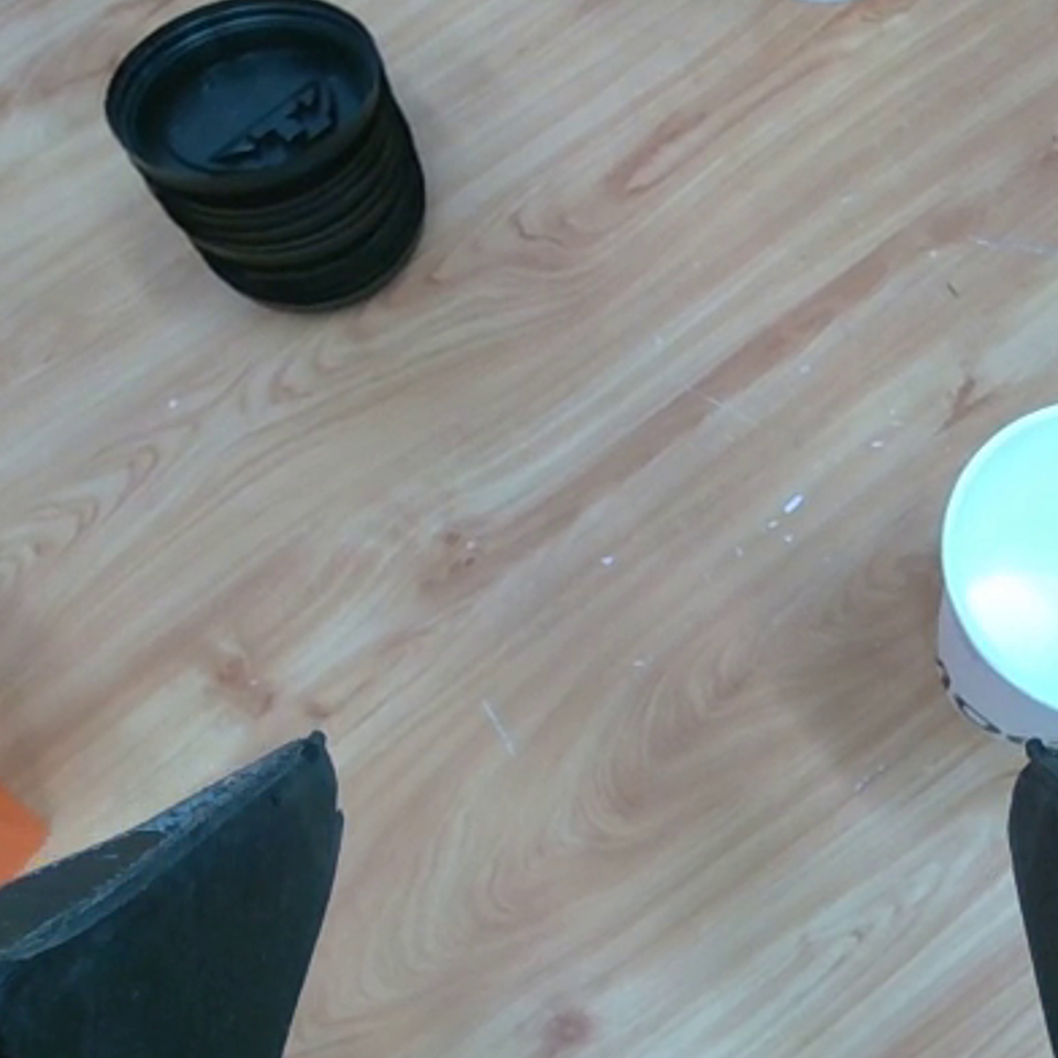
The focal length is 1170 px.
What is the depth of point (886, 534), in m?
0.421
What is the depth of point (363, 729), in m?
0.414
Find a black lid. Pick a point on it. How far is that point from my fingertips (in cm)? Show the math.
Where the fingertips would meet: pixel (672, 768), depth: about 14.9 cm
Black lid: pixel (244, 93), depth: about 40.9 cm
Ahead = object depth - fingertip depth = 40.9 - 14.9 = 26.0 cm
Right of the fingertips: about -15.3 cm
Down from the fingertips: about -20.7 cm
Distance = sqrt(ahead^2 + right^2 + down^2) = sqrt(26.0^2 + (-15.3)^2 + (-20.7)^2) = 36.6 cm
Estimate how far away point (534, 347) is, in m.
0.449
